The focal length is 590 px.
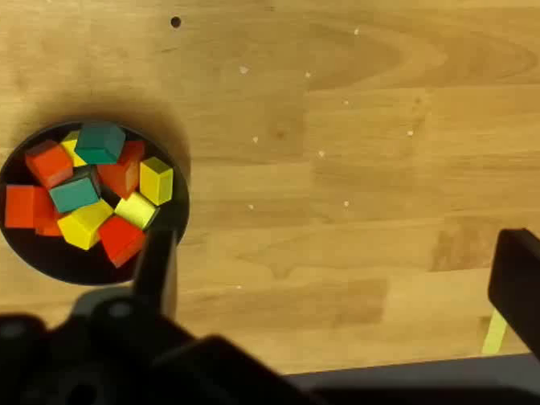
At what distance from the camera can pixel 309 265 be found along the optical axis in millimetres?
678

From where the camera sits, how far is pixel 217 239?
2.096 ft

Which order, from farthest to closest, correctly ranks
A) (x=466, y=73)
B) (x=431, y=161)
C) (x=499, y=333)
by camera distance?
(x=499, y=333)
(x=431, y=161)
(x=466, y=73)

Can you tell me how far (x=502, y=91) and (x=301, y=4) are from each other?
0.761ft

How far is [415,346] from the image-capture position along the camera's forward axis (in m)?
0.772

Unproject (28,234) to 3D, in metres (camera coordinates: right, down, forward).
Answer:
(-0.233, 0.031, 0.556)

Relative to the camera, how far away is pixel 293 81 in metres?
0.568

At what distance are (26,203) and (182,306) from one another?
0.726 feet

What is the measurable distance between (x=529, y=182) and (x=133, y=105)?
44.1cm

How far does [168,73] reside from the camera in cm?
54.2

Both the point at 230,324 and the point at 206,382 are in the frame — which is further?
the point at 230,324

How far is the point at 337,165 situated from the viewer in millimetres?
622

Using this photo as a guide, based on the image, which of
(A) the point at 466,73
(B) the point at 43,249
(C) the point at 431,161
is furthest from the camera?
(C) the point at 431,161

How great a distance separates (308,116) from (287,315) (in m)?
0.251

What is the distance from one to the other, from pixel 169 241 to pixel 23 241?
0.455 m

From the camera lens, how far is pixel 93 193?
0.542 meters

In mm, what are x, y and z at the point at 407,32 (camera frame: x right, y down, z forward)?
(129, -161, 566)

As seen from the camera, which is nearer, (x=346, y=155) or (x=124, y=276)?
(x=124, y=276)

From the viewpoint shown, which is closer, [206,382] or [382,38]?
[206,382]

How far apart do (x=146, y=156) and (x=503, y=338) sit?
0.534m

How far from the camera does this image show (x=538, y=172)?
0.672m

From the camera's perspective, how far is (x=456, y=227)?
689mm

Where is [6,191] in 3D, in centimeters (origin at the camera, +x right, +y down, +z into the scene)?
(-24.3, -1.0, 53.0)
